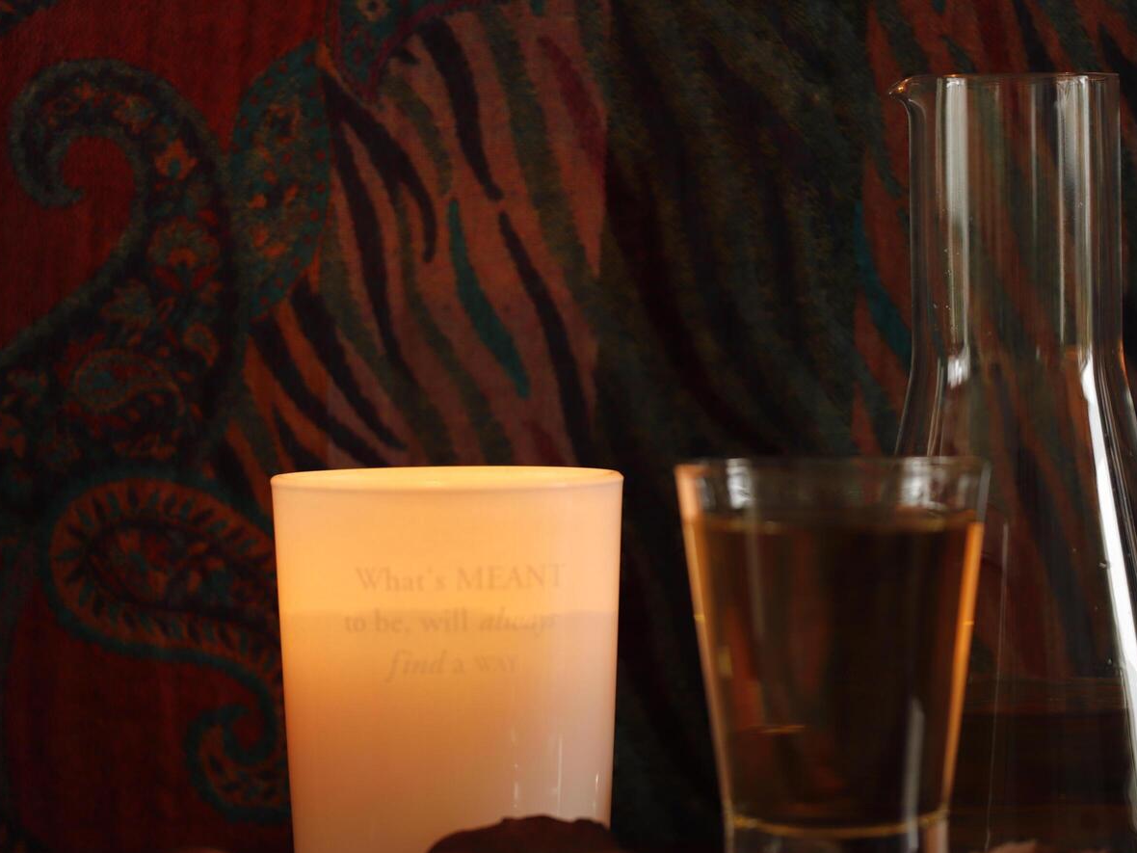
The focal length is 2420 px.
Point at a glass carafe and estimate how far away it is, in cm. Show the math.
Position in the image: (1053, 482)
Endpoints: (991, 80), (1110, 850)
Apparent span = sqrt((1110 - 991)^2 + (850 - 80)^2) = 779 px
Physical span ≈ 19.3 cm
Distance = focal length * physical span / apparent span = 2420 * 19.3 / 779 = 60.0 cm
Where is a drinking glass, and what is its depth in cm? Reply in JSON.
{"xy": [837, 653], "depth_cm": 53.5}
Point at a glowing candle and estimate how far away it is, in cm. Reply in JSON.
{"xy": [443, 653], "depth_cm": 57.8}
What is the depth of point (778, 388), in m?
0.666
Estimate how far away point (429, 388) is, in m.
0.665
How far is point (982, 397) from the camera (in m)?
0.603
